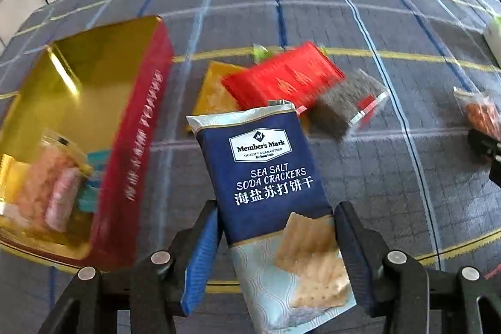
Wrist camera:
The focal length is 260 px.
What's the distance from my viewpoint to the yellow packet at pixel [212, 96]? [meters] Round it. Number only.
0.22
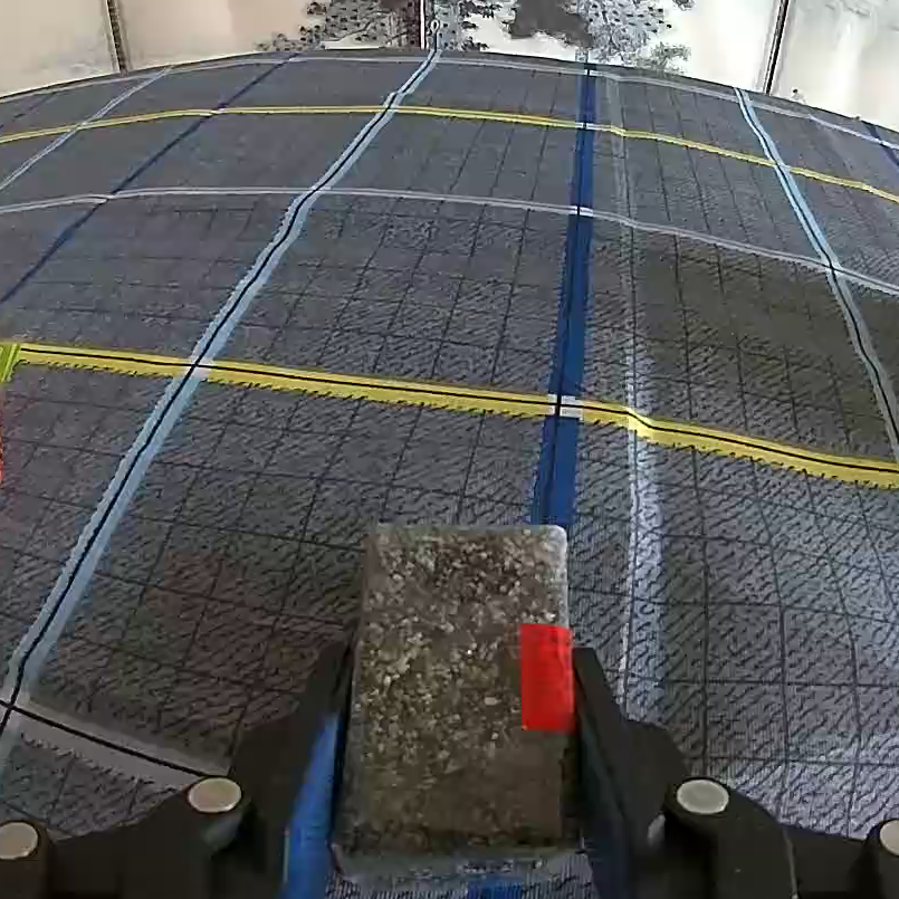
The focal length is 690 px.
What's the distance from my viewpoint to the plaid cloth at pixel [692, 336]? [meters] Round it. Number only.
0.20
